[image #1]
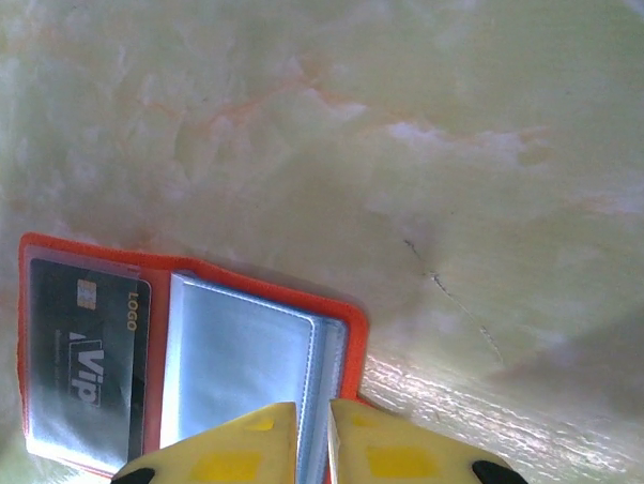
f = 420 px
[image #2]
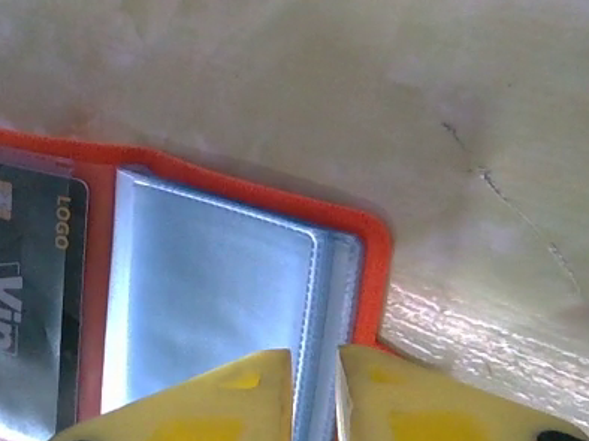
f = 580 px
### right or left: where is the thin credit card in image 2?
Left.

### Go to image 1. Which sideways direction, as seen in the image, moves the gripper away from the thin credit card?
Right.

